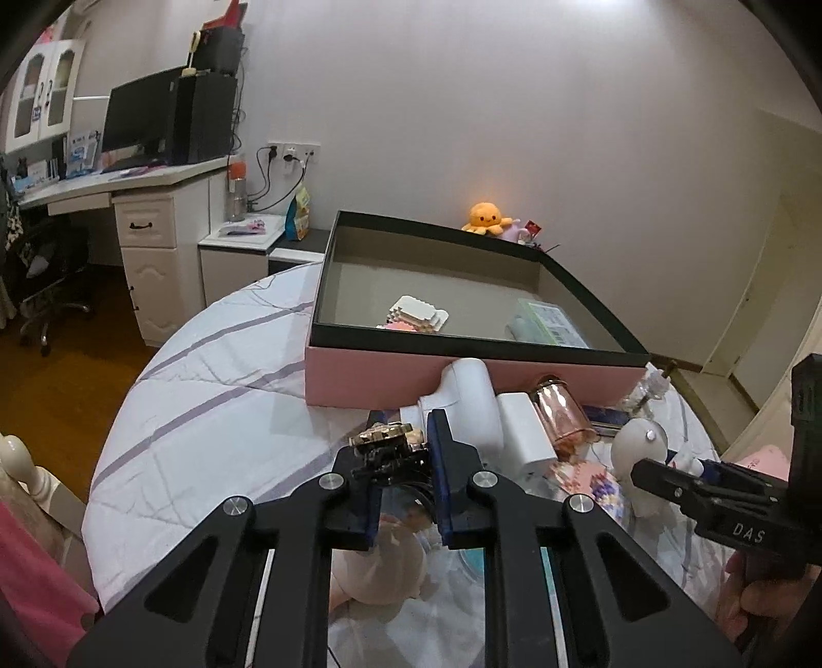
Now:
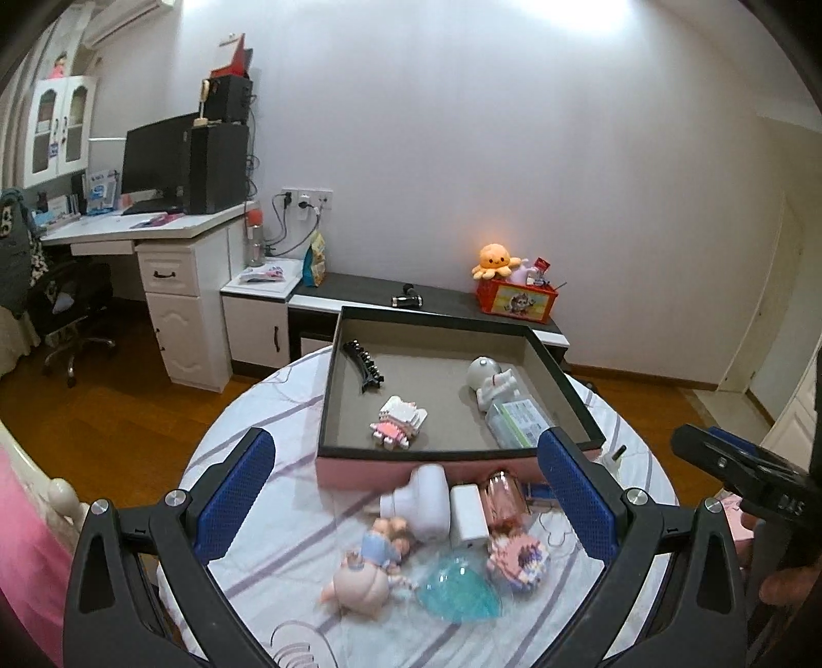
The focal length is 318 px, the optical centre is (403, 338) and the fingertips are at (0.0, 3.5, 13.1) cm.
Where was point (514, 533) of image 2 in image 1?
[574, 461]
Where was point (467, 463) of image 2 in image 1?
[512, 363]
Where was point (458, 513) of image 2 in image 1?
[511, 426]
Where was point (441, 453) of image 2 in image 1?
[485, 342]
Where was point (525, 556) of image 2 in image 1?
[595, 488]
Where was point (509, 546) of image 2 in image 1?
[578, 475]
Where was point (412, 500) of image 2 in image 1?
[450, 406]
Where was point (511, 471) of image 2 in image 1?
[562, 380]
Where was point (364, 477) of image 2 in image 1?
[372, 386]
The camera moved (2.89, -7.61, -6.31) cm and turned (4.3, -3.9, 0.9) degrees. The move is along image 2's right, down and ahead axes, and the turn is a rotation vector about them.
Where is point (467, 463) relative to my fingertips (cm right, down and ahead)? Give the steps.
Match in image 1: (512, 363)
Lens distortion: too large to triangulate
Estimated depth ≈ 24.6 cm
Right of the camera ≈ 5.3 cm
Down from the camera ≈ 10.4 cm
Offset = (right, down, depth) - fingertips = (5.3, 10.4, 24.6) - (0.0, 3.5, 13.1) = (5.3, 6.9, 11.5) cm
Would closing now pinch that exact spot? no
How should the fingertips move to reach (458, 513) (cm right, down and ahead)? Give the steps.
Match in image 1: (511, 426)
Lens distortion: noticeable, but triangulation still works here
With the camera's turn undone = (511, 426) rotated by (-4.3, 3.9, -0.9) degrees = (540, 453)
Disparity in x = 540 - 458 = 82 px
Pixels from centre = 540 - 403 = 137 px
Depth = (focal length · move right - pixels from centre · move ahead) / disparity = (318 · 2.89 - 137 · (-6.31)) / 82 = (919.02 - (-864.47)) / 82 = 1783.49 / 82 = 21.7 cm
Right of the camera ≈ 4.2 cm
Down from the camera ≈ 13.5 cm
Offset = (right, down, depth) - fingertips = (4.2, 13.5, 21.7) - (0.0, 3.5, 13.1) = (4.2, 10.0, 8.6) cm
Would closing now pinch that exact spot? no
